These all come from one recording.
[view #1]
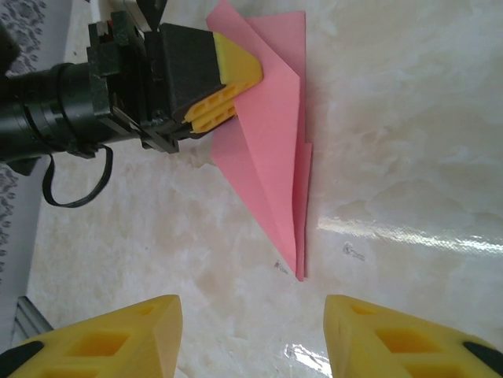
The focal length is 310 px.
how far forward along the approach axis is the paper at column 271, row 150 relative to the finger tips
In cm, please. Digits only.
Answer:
12.1
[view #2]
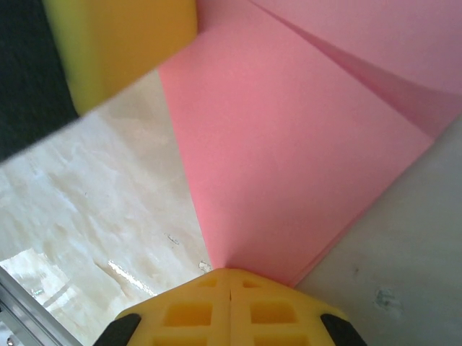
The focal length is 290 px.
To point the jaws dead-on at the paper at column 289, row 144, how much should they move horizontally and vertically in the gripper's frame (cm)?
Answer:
right by 1.3; up by 5.0
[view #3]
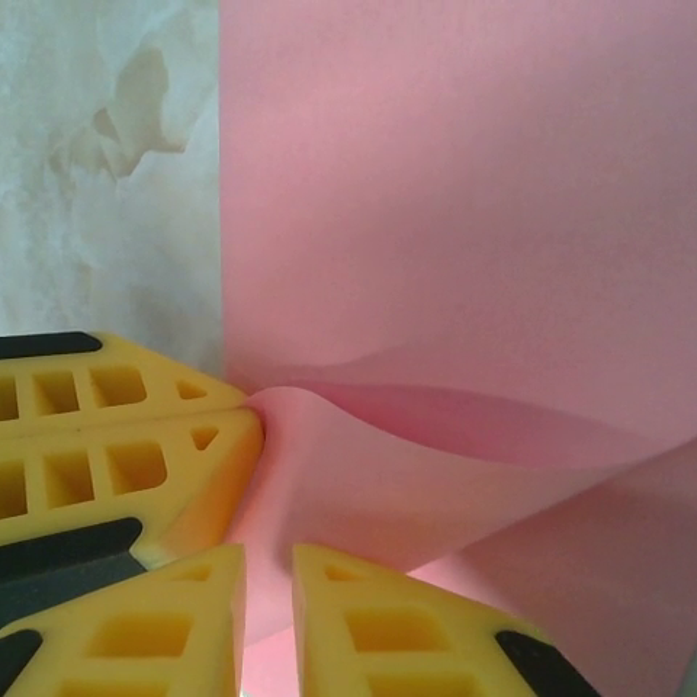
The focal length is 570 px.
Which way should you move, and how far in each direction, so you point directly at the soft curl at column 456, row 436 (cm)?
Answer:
right by 2.9; up by 2.1
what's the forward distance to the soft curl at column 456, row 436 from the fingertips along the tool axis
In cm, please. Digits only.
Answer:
0.7
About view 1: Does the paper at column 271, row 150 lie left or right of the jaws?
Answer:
right
